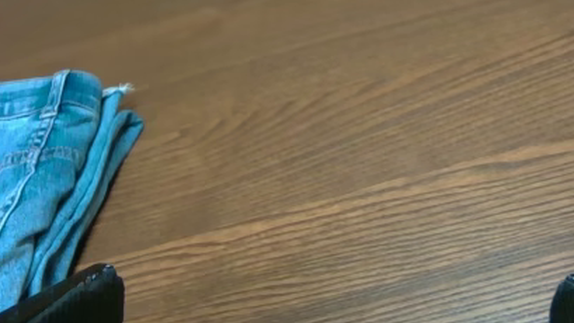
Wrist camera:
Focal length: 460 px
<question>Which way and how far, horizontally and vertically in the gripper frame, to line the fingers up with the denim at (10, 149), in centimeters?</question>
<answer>left by 24.4, then down by 8.7</answer>
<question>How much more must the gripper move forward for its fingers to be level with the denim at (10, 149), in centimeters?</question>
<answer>22.2</answer>
